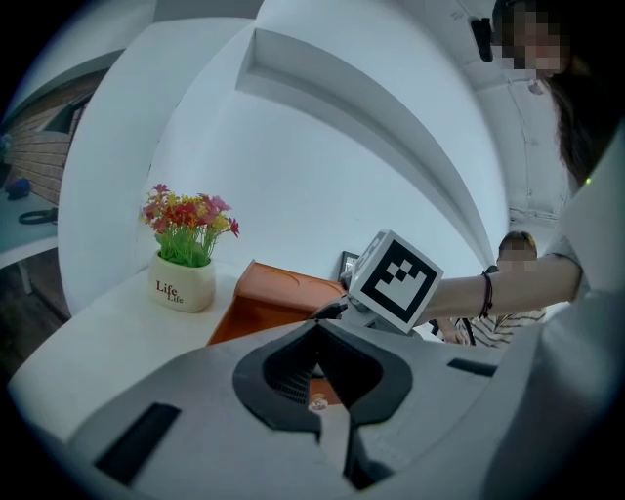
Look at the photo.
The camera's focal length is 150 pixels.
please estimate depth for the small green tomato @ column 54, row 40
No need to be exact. This image doesn't seem to have a small green tomato in it.
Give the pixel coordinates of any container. column 264, row 306
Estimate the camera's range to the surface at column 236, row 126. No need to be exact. 357 millimetres.
